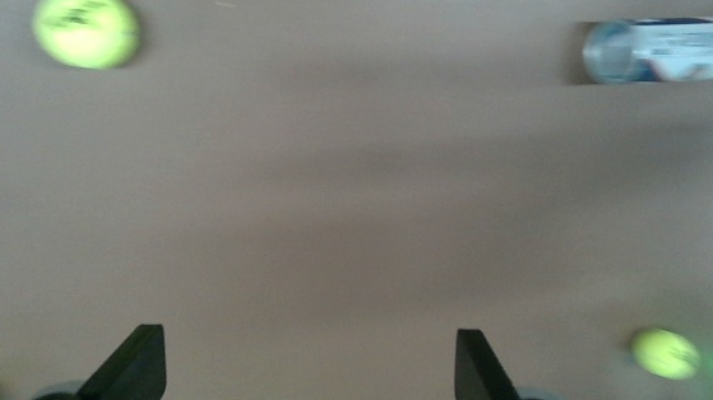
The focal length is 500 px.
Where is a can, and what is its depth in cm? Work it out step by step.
Position in the image: (665, 52)
Edge pixels: (663, 18), (665, 82)
Span in the image = sqrt((665 - 663)^2 + (82 - 18)^2) = 64 px
Physical span ≈ 7.2 cm
Depth = focal length * physical span / span in the image = 500 * 7.2 / 64 = 56.2 cm
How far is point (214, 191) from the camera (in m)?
0.529
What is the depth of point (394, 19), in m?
0.528
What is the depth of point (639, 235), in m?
0.709
